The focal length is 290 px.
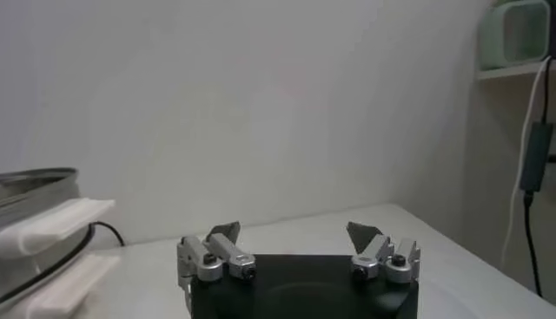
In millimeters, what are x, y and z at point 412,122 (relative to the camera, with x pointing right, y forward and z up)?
(315, 690, 97)

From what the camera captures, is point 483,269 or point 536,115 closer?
point 483,269

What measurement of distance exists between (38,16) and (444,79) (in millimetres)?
857

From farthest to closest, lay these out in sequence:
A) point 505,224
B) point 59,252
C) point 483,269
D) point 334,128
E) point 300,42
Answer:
point 505,224 → point 334,128 → point 300,42 → point 483,269 → point 59,252

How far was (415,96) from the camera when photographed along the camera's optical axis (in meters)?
0.68

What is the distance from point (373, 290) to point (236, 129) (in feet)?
1.69

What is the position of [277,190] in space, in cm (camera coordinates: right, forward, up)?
(-0.8, 65.8, -6.3)

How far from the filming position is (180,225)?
2.084ft

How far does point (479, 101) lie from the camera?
71.3 centimetres

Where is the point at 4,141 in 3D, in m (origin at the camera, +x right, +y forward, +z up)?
(-0.548, 0.567, 0.042)

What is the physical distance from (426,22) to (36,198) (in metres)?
0.75

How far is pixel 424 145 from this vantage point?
0.71 meters

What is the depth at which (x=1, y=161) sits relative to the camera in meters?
0.57

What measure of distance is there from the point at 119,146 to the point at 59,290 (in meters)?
0.41

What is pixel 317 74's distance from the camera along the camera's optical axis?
622 millimetres

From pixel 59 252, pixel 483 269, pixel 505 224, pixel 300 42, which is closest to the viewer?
pixel 59 252

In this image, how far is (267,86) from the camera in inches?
23.94

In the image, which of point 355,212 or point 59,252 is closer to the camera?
point 59,252

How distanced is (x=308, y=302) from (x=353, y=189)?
0.59m

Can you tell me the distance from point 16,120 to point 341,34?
67.9cm

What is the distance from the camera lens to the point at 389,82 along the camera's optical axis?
25.90 inches

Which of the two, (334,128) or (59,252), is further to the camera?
(334,128)

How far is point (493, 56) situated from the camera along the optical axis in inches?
25.86
